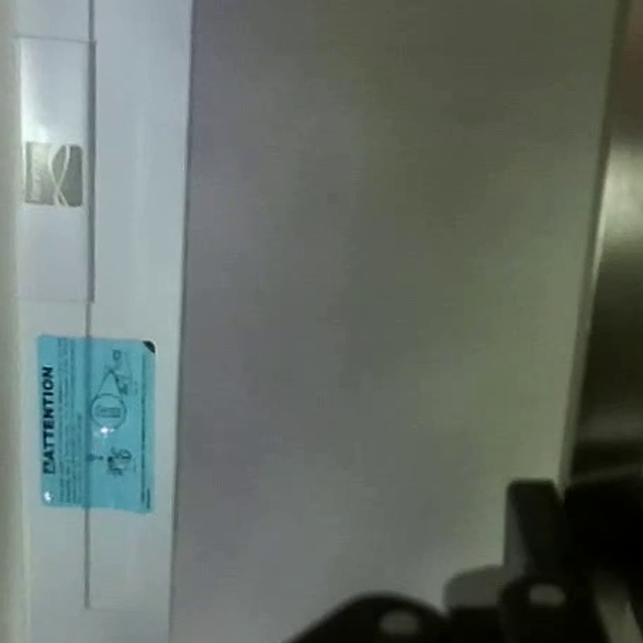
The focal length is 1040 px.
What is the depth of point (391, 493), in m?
0.201
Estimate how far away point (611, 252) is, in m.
0.164
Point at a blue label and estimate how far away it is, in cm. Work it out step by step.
Location: (95, 371)
Endpoints: (95, 339), (95, 507)
Size in the image = 507 − 339 = 168 px
True size ≈ 9.1 cm
Depth = focal length × true size / size in the image = 1040 × 9.1 / 168 = 56.3 cm
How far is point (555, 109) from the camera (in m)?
0.185
